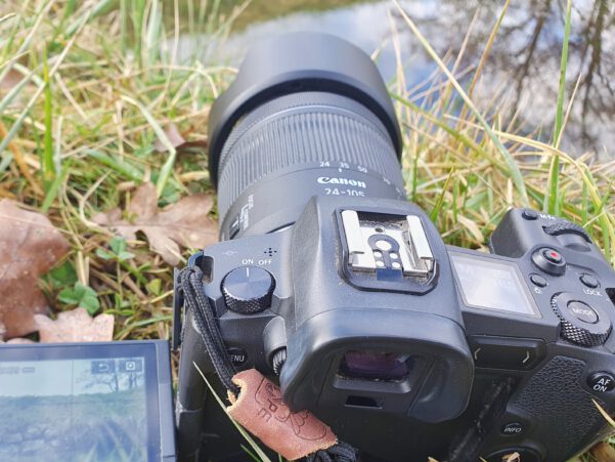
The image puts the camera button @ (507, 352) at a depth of 31.3 centimetres.
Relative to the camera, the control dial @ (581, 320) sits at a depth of 31.3 centimetres.
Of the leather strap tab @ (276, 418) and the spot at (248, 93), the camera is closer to the leather strap tab @ (276, 418).
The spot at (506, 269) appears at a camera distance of 32.6 centimetres.
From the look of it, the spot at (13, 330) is 40.0 centimetres from the camera.
